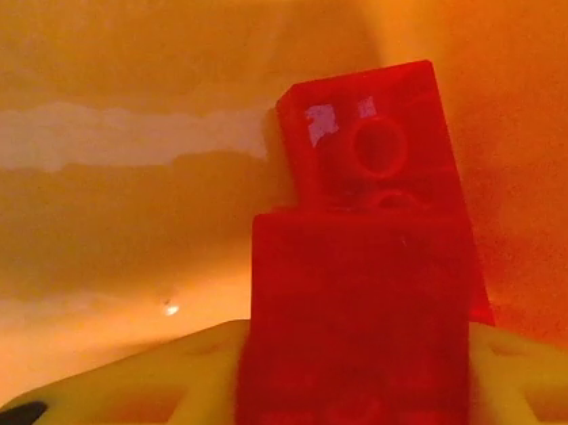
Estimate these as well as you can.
[request] Sorting by position in the frame with the highest in the image listed first, which of the blurred red lego seen at x=361, y=325 or the studded red lego seen at x=368, y=142 comes first?
[reply] the studded red lego
[request] Suppose you tipped the photo onto its side so its top edge faced right. Which of the studded red lego seen at x=368, y=142 or the blurred red lego seen at x=361, y=325 would sit nearer the left edge?
[reply] the blurred red lego
